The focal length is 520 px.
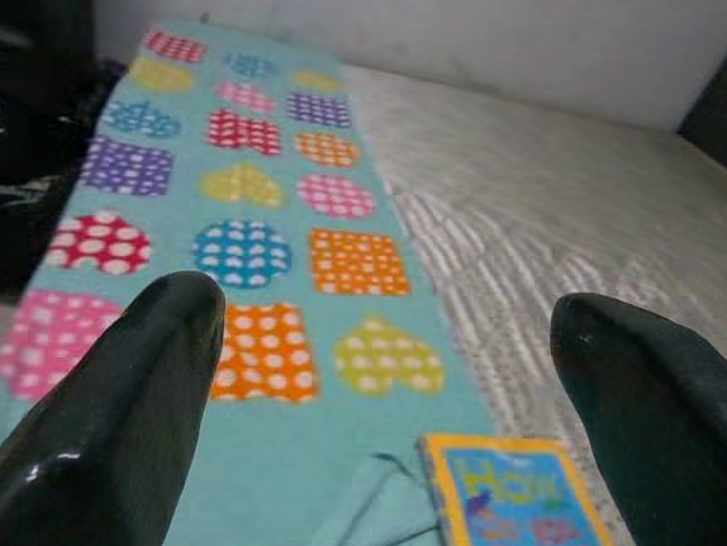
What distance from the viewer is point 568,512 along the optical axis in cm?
47.7

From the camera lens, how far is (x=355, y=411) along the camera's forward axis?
0.507 metres

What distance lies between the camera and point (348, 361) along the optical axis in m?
0.557

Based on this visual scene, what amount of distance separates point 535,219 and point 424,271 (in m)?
0.333

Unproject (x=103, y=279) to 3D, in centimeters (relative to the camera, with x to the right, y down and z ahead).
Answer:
(-27.9, 0.7, 54.8)

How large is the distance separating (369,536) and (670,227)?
1005 mm

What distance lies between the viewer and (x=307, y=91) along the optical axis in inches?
44.41

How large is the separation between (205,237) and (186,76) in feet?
1.646

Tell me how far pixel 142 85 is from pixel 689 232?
1142mm

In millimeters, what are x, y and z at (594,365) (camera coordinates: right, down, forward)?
(39, 16, 87)

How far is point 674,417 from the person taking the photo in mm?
67

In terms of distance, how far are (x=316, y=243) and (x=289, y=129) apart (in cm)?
34.0

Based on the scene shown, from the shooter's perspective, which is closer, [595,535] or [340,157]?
[595,535]

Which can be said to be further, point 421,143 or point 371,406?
point 421,143

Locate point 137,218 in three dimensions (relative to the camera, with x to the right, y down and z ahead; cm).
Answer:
(-28.5, -6.8, 64.7)

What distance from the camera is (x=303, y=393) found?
1.657 ft

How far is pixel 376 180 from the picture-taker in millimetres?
903

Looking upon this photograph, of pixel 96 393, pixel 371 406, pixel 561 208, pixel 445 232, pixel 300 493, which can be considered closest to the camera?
pixel 96 393

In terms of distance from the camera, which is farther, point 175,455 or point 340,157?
point 340,157

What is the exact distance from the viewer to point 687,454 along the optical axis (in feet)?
0.213

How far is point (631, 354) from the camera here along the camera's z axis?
77mm

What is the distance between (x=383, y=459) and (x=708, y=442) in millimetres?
429

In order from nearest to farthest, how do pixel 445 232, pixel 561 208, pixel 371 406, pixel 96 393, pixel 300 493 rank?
pixel 96 393 < pixel 300 493 < pixel 371 406 < pixel 445 232 < pixel 561 208
